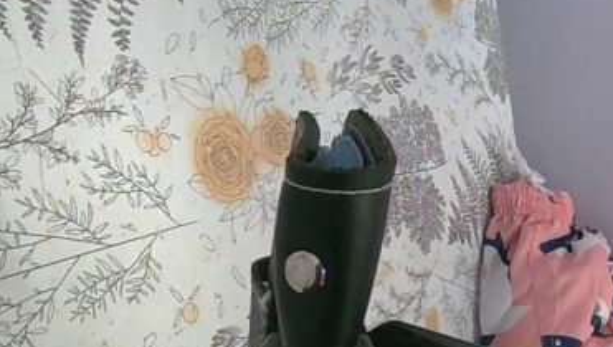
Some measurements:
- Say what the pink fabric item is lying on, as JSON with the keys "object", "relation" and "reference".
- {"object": "pink fabric item", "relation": "on", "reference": "floral-patterned surface"}
- How far off is the spot at 331,228 from whoever took this picture?
- 4.1 inches
- Distance of point 422,227 from the lens?
- 19.2 inches
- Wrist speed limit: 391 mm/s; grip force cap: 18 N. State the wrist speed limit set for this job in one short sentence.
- The wrist speed limit is 391 mm/s.
- Seen from the camera, which is farther off, point 232,17 or point 134,103?
- point 232,17
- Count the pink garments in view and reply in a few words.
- One pink garment.
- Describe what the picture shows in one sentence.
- A dark gripper with a round metallic fastener reaches over a white surface printed with flowers and leaves, with a piece of pink patterned fabric at the right.
